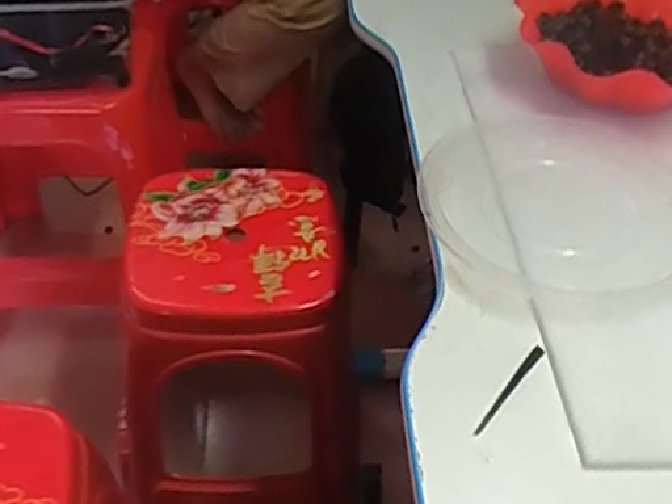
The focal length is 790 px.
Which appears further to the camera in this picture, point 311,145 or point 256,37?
point 311,145

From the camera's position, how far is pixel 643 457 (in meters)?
0.50

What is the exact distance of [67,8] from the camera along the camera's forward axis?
1.03 meters

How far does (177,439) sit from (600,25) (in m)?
1.02

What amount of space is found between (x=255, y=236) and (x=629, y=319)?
1.643 ft

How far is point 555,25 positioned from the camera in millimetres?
792

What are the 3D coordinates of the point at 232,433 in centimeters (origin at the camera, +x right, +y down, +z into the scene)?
(-18.9, 33.2, 143.0)

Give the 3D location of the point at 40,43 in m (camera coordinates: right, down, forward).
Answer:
(-0.417, -0.293, 1.092)

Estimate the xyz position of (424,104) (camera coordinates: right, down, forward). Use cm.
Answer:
(8.7, -14.6, 77.9)

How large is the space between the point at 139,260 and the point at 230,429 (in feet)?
1.97

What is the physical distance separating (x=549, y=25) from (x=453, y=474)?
49.5cm

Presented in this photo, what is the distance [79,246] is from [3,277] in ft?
1.03

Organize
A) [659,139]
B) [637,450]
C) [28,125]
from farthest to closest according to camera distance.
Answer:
[28,125], [659,139], [637,450]

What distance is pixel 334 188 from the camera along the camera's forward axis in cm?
151.9

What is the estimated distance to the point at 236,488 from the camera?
1.06 meters

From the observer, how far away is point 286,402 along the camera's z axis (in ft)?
4.58

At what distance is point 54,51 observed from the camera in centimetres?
109.9

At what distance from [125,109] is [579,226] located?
75.2 centimetres

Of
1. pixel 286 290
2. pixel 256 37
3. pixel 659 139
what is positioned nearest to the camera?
pixel 659 139

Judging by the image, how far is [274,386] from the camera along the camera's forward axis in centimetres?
138.4

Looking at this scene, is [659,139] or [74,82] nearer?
[659,139]

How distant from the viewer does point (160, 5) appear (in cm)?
137.4
